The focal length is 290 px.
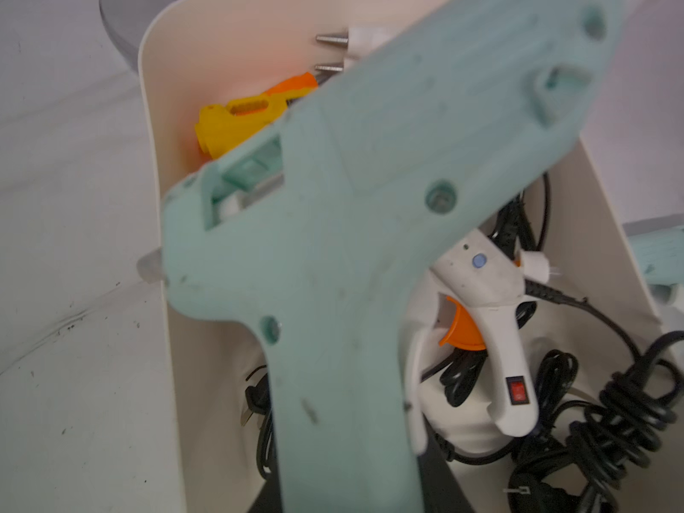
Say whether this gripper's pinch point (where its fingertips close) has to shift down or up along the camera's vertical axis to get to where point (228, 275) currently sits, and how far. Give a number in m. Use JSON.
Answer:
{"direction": "up", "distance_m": 0.047}

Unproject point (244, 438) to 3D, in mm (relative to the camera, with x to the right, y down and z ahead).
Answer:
(-26, 47, 79)

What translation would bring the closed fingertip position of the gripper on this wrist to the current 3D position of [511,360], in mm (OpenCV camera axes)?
(96, 7, 70)

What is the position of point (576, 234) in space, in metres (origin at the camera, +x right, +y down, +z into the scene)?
(0.152, -0.013, 0.180)

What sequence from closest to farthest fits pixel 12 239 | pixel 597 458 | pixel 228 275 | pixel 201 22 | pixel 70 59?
pixel 228 275, pixel 597 458, pixel 201 22, pixel 12 239, pixel 70 59

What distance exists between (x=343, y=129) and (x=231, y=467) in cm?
7.9

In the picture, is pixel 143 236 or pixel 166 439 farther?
pixel 143 236

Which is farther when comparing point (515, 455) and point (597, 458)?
point (515, 455)

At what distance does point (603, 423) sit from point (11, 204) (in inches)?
16.57

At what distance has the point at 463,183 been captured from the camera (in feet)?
0.169

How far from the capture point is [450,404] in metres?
0.196

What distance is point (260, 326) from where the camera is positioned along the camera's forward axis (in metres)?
0.062

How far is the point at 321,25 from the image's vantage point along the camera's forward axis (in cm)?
19.0

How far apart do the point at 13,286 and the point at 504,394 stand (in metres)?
0.343

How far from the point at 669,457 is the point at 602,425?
3.9 cm

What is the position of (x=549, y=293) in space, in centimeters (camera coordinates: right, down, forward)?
(12.0, 2.0, 16.1)

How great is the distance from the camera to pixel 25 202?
0.231 meters

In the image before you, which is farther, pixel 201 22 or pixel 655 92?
pixel 655 92

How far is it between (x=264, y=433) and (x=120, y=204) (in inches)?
7.75

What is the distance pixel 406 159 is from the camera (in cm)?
5.4

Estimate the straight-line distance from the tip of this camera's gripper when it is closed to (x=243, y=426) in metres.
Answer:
0.123

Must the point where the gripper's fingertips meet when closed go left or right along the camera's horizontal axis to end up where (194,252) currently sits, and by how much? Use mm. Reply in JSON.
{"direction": "left", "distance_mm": 39}

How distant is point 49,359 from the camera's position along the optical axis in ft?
0.682

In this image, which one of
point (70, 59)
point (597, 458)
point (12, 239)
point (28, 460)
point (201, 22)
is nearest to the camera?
point (597, 458)

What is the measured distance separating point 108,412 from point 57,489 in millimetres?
48

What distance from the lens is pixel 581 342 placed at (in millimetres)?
204

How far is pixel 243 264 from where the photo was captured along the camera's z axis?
0.064 m
